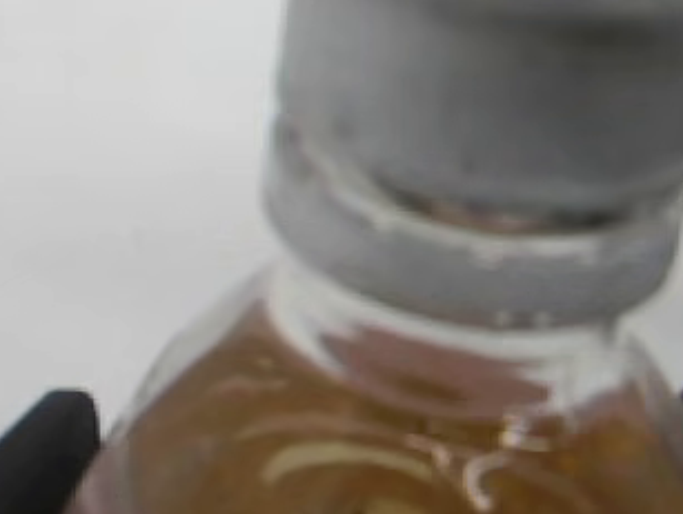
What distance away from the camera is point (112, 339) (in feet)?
1.24

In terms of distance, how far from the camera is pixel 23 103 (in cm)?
51.8

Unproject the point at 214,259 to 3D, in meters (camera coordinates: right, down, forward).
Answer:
(-0.049, 0.001, 0.424)

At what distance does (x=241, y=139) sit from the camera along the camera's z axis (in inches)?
20.13

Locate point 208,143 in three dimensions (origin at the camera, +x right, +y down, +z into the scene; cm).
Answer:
(-6.2, -5.3, 50.6)

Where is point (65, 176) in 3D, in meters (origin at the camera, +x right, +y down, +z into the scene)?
(-0.117, -0.034, 0.465)

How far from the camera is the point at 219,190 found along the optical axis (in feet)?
1.54

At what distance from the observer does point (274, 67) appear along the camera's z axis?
58.6 centimetres

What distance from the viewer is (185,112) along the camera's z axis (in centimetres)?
52.9

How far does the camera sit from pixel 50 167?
1.545 ft

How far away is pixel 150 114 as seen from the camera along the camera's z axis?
523mm

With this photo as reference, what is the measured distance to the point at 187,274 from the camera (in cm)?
41.4
